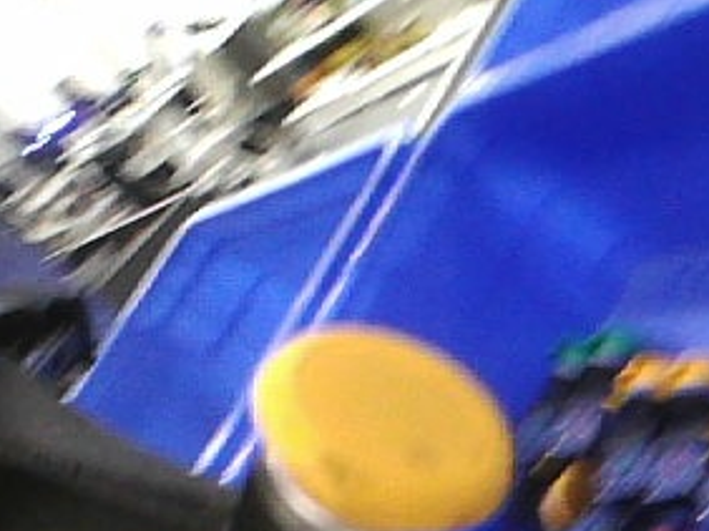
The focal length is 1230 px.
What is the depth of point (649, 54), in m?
0.60
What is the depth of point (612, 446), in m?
0.63
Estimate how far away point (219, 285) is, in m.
1.12
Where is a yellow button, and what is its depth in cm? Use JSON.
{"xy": [378, 424], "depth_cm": 16.5}
